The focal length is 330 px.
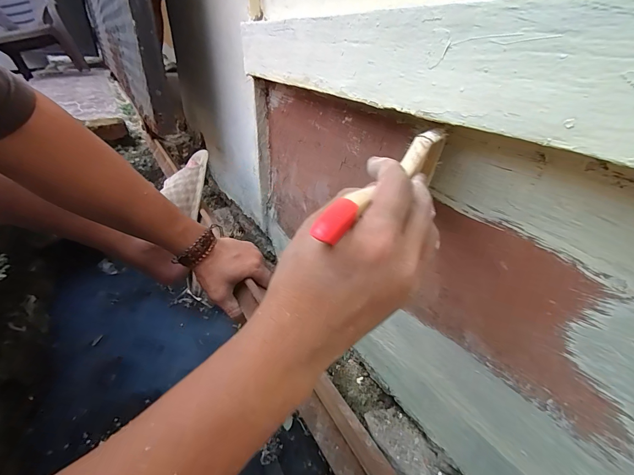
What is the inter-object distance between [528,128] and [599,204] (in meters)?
0.069

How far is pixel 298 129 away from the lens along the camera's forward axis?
1.630 ft

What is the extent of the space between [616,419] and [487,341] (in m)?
0.092

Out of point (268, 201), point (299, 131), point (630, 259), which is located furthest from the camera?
point (268, 201)

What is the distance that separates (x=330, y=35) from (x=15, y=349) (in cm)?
79.3

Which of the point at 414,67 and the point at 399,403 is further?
the point at 399,403

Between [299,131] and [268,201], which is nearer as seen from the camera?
[299,131]

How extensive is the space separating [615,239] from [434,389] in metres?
0.242

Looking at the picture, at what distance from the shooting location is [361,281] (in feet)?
0.531

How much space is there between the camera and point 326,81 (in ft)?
1.109

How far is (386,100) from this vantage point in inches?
10.69

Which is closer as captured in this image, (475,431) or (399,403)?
(475,431)

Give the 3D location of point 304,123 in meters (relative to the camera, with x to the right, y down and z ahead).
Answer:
(-0.018, -0.167, 0.477)

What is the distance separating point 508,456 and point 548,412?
0.245ft

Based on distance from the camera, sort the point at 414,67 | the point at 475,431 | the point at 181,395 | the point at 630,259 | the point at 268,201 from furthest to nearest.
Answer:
the point at 268,201, the point at 475,431, the point at 414,67, the point at 630,259, the point at 181,395

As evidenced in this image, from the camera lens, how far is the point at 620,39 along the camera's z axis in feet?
0.463

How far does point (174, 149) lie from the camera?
40.68 inches

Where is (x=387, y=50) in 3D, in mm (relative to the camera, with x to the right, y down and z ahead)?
(57, -150, 259)

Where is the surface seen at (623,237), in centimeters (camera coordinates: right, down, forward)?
(18.2, 0.0, 18.9)

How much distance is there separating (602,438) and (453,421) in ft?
0.462

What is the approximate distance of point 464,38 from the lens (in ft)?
0.662

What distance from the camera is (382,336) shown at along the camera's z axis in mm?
421

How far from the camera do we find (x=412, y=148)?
9.03 inches
